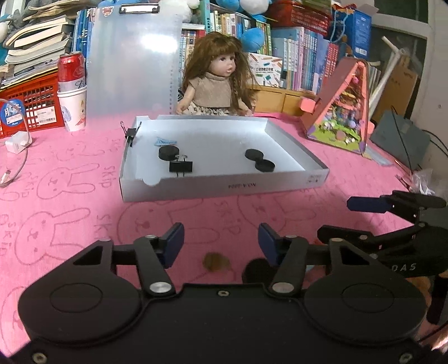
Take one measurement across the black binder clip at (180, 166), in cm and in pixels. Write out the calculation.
Physical size ≈ 3.3 cm
Edge pixels: (169, 166), (192, 166)
Size in the image = 192 - 169 = 23 px
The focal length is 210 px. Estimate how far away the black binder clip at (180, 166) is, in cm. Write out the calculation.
Depth = focal length × physical size / size in the image = 210 × 3.3 / 23 = 30.1 cm
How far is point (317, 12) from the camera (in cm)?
50.7
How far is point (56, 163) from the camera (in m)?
0.276
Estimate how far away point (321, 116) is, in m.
0.466
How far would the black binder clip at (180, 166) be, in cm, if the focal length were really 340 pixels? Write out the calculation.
Depth = focal length × physical size / size in the image = 340 × 3.3 / 23 = 48.8 cm
